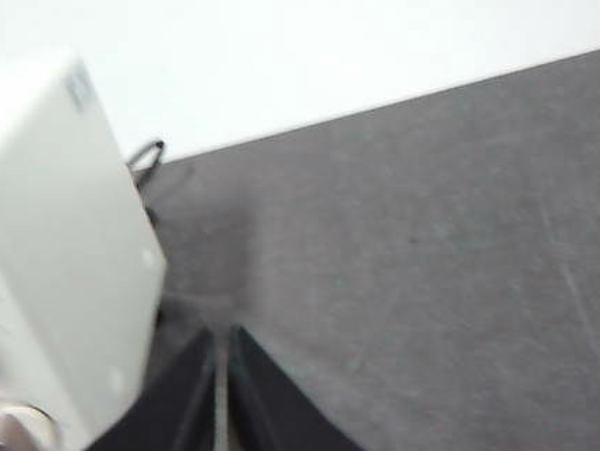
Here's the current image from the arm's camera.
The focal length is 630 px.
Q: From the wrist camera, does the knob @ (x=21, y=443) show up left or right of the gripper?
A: I'm going with left.
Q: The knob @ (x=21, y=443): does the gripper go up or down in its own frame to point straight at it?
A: It's down.
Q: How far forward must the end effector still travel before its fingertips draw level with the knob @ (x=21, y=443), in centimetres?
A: Around 12.5 centimetres to go.
